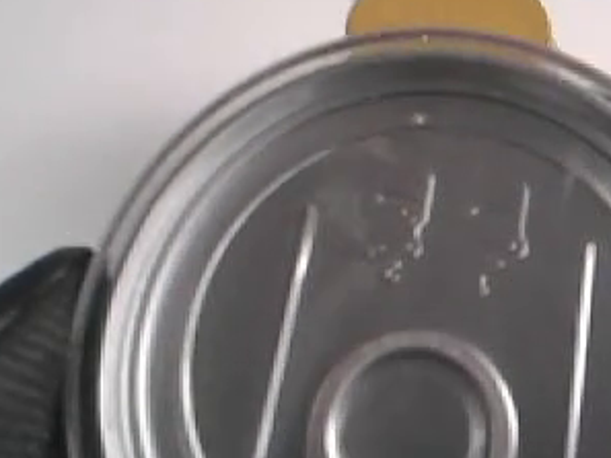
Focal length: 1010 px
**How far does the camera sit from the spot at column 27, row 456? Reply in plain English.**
That's 106 millimetres.

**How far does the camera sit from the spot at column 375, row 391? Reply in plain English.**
That's 103 millimetres.

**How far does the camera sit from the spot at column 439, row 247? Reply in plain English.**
That's 106 millimetres.

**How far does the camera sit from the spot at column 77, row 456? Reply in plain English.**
That's 104 millimetres.

